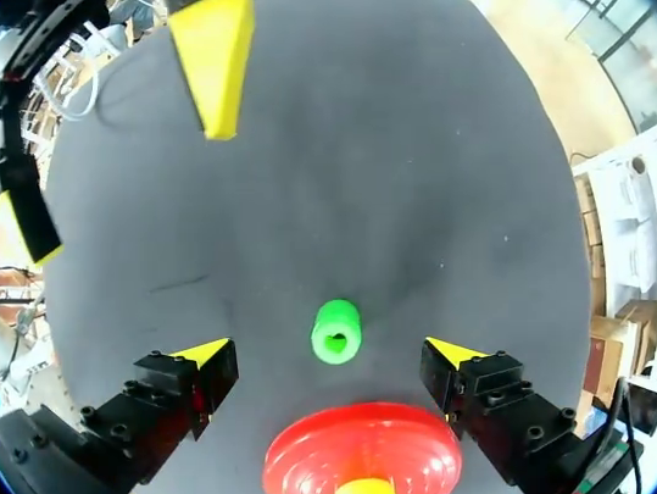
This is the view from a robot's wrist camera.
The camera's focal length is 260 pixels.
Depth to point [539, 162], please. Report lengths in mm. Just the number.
155

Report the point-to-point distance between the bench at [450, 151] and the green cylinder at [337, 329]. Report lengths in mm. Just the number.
144

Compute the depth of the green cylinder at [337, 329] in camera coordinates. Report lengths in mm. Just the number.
114

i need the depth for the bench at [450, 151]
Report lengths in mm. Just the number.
162

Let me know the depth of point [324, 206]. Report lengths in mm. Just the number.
167

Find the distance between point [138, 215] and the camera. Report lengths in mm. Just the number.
180

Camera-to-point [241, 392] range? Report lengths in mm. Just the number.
165

